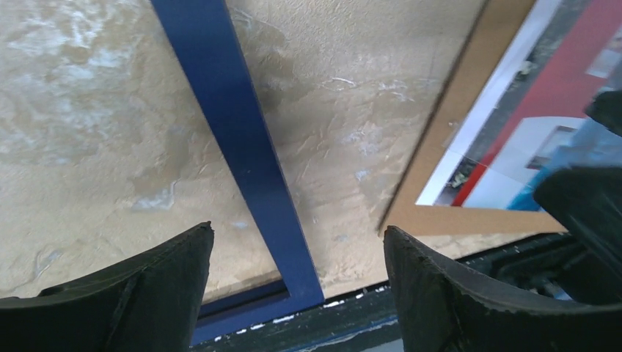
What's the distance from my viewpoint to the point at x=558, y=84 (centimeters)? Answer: Its depth is about 17.1 centimeters.
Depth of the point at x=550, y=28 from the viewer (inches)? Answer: That's 5.8 inches.
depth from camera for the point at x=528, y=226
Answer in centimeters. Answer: That's 26.1 centimeters.
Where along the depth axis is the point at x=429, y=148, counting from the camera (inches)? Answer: Close to 7.0 inches.
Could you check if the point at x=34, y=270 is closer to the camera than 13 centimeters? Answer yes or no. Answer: no
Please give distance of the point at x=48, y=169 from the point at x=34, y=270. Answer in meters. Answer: ~0.071 meters
